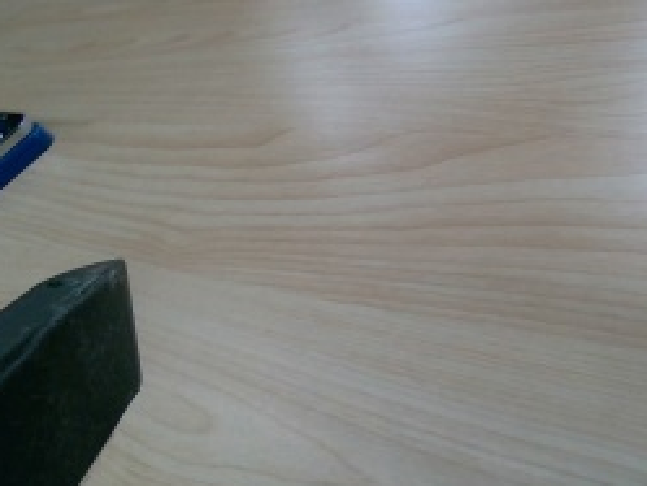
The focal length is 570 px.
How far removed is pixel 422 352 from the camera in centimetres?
15.4

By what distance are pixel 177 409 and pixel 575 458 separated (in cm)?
10.7

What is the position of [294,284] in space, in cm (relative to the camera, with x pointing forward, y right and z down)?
(18.6, -0.9, 1.4)

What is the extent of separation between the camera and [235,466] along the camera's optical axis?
5.77 inches

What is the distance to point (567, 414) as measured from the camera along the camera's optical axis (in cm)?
12.9

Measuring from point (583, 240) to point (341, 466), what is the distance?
95 millimetres

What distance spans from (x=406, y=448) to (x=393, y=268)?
5.9cm

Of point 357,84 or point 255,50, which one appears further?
point 255,50

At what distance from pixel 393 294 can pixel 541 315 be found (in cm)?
4.4

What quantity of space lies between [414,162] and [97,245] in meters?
0.131

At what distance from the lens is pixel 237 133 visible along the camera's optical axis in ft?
0.870

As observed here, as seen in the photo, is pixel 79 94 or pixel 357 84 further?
pixel 79 94

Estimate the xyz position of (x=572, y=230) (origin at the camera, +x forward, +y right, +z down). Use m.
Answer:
(0.167, 0.076, -0.004)

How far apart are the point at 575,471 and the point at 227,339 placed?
0.106m

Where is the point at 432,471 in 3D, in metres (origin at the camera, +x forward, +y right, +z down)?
(0.130, 0.026, 0.054)

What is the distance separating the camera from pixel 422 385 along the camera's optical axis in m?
0.146

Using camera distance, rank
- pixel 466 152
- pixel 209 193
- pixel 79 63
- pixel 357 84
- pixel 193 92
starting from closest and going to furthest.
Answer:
pixel 466 152
pixel 209 193
pixel 357 84
pixel 193 92
pixel 79 63

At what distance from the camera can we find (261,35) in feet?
1.118

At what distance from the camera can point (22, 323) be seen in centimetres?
7.3

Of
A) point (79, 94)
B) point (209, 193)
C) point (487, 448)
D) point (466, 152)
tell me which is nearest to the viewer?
point (487, 448)

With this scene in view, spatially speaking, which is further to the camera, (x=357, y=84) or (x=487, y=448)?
(x=357, y=84)

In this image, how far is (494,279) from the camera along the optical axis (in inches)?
6.41

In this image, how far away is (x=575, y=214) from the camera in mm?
171
